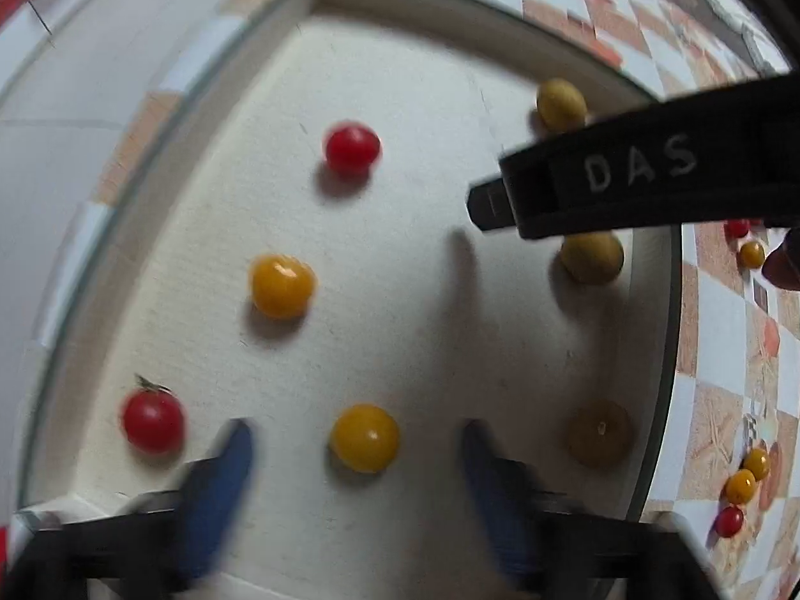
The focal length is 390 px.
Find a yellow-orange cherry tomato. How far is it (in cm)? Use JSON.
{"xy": [364, 438], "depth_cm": 11.5}
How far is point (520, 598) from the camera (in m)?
0.123
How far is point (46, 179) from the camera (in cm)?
72.6
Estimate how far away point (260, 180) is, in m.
0.145
